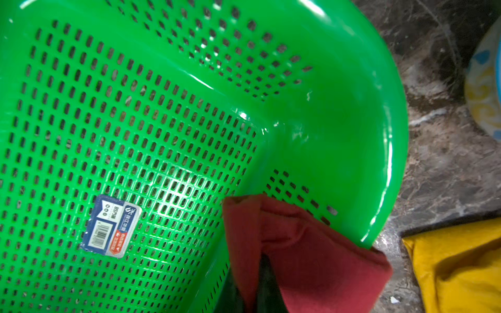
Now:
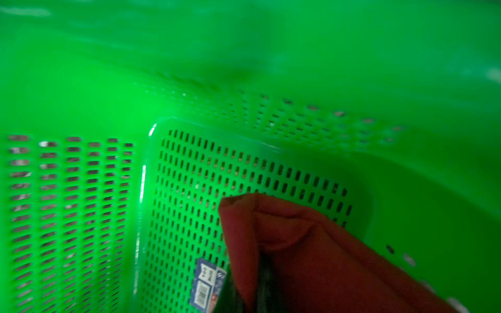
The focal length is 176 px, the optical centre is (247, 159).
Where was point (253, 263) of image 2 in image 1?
on the gripper
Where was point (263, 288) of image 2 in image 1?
on the gripper
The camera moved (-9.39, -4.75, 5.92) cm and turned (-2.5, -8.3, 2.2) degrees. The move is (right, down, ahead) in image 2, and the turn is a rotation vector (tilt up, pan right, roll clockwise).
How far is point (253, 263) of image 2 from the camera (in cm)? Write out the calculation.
In image 1: it moves with the camera, so can't triangulate
Depth ~ 7.2 cm
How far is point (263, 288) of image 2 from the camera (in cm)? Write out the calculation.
In image 1: it moves with the camera, so can't triangulate
Depth ~ 6.8 cm
